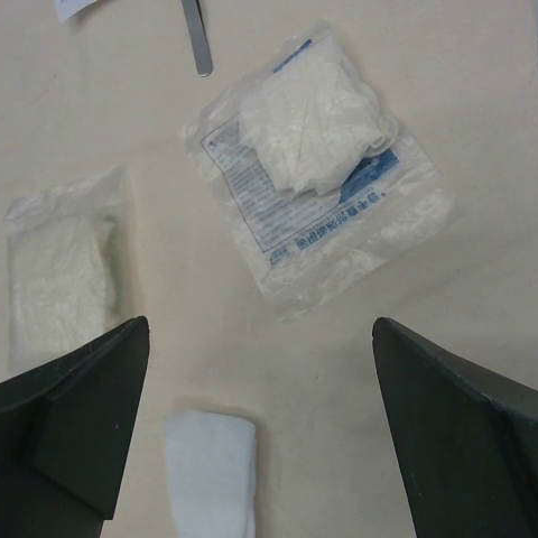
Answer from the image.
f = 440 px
How wide is the bagged gauze at pixel (x=312, y=120) from the gripper's point of view in cm? Just the number.
6.3
Estimate depth: the bagged gauze at pixel (x=312, y=120). Use cm. Just the number.
21.8
